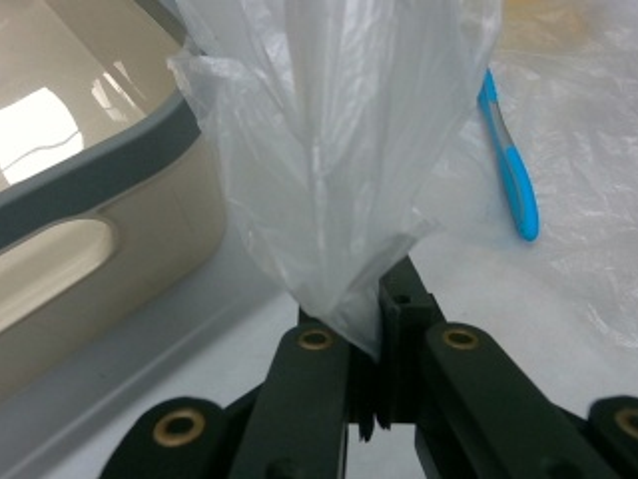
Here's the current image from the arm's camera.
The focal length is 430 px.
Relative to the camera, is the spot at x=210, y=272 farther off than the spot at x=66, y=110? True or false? false
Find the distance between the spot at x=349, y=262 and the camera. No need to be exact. 3 inches
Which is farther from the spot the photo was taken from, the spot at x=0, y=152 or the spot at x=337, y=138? the spot at x=0, y=152
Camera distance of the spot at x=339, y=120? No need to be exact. 3 inches
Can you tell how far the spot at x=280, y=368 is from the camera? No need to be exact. 3 inches
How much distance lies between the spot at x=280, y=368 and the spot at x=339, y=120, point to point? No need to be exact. 2 inches
